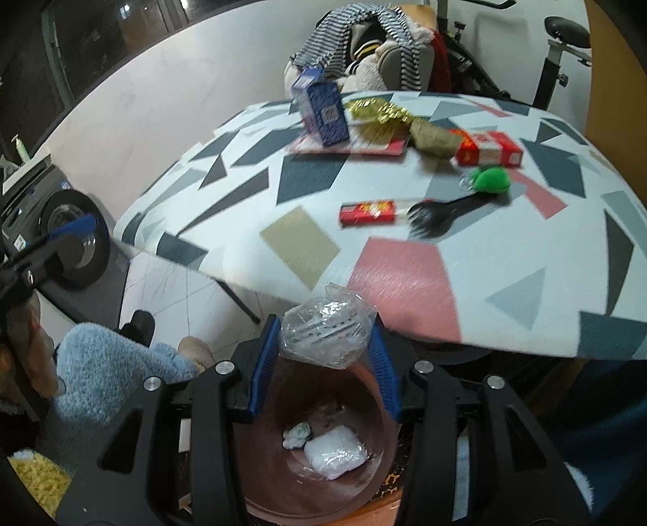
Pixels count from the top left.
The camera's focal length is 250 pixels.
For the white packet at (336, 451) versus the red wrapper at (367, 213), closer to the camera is the red wrapper.
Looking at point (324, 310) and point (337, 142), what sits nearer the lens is point (324, 310).
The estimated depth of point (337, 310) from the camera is 11.8 centimeters.
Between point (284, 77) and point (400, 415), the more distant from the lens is point (284, 77).
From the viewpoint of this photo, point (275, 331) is 11.1 centimeters away.
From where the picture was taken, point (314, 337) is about 11.3 centimeters away.
